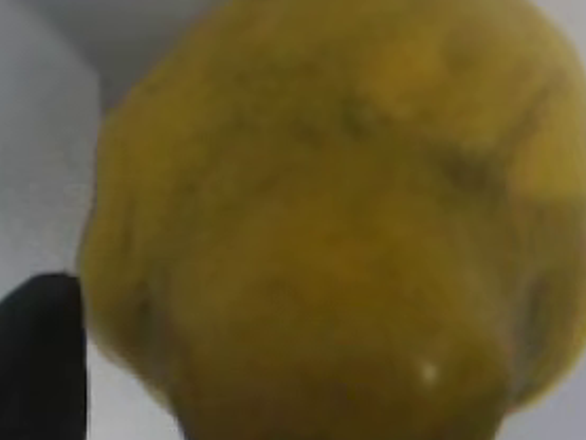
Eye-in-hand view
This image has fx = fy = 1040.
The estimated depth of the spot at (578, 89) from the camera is eighteen centimetres.
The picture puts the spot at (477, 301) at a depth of ten centimetres.
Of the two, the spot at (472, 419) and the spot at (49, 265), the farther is the spot at (49, 265).
